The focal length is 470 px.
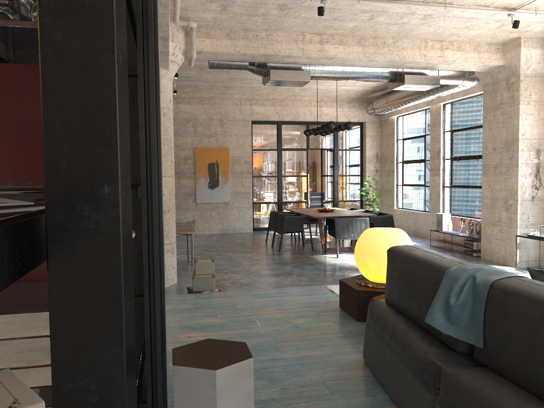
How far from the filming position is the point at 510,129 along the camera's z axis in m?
7.78

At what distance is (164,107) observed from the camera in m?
6.52

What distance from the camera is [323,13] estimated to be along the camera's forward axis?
5556 mm

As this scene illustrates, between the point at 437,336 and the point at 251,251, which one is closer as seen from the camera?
the point at 437,336

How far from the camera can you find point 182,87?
38.6ft

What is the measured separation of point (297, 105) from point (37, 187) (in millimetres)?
12350

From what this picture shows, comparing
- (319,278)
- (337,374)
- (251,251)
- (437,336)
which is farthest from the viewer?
(251,251)

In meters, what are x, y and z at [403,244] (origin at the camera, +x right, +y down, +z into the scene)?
(0.98, 0.30, 3.50)

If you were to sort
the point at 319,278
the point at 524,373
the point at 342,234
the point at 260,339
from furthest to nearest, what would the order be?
1. the point at 342,234
2. the point at 319,278
3. the point at 260,339
4. the point at 524,373

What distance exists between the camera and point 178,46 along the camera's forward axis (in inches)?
253

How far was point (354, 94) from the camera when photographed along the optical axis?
13.1 m

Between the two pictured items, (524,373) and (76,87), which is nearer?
(76,87)

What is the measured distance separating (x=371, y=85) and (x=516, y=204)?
531 centimetres

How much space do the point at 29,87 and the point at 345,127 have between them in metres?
8.58

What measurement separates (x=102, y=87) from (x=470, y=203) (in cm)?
1053

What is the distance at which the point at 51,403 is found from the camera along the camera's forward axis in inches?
44.5

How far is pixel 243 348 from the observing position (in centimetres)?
198

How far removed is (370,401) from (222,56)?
19.1ft

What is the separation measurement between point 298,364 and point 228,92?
34.8 ft

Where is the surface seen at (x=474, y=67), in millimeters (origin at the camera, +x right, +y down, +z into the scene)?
(3391, -2286, 7903)

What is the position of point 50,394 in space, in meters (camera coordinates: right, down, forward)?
(-0.55, 0.48, 1.18)

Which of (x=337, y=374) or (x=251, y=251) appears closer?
(x=337, y=374)

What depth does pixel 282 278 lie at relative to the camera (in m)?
7.13
